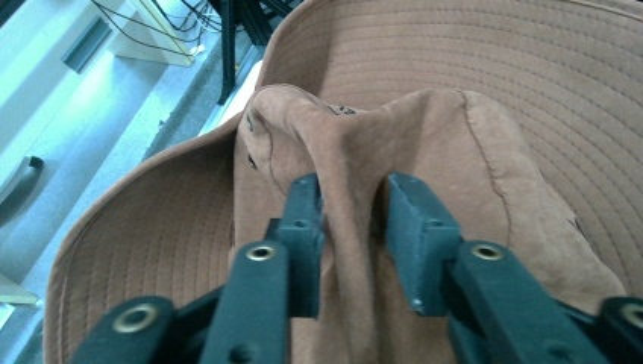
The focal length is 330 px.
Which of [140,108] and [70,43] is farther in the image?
[140,108]

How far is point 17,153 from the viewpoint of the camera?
1.11 metres

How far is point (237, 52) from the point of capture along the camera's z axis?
1.51 m

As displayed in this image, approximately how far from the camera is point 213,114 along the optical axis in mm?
1406

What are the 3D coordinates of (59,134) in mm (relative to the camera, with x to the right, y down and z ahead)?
(-1312, -241, 1635)

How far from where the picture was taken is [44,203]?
1456mm

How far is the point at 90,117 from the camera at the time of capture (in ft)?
5.33

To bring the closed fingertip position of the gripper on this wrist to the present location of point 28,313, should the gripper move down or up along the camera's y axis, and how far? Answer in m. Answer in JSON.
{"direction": "down", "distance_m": 0.475}

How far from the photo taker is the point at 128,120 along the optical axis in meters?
1.54

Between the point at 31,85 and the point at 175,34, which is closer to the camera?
the point at 31,85

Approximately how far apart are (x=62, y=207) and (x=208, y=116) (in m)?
0.75

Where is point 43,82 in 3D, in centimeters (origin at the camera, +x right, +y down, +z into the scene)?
(-94.1, -33.7, 110.3)

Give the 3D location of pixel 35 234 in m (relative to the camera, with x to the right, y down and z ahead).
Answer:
(-1.220, 0.222, 1.392)

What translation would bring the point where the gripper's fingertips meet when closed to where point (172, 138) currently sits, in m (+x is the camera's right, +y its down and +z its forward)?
(-0.652, -0.195, 1.296)

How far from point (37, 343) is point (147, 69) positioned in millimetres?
1257

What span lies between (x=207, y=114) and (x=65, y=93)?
490mm

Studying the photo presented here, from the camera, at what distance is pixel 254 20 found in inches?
53.38

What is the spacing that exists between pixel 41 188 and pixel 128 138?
0.47m

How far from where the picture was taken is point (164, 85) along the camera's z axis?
5.153ft

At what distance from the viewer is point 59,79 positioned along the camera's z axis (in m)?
1.14

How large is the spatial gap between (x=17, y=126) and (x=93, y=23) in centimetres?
44.1

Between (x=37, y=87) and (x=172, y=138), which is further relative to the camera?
(x=172, y=138)

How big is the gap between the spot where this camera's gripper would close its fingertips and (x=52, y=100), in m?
1.43

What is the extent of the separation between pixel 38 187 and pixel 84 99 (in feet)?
1.64
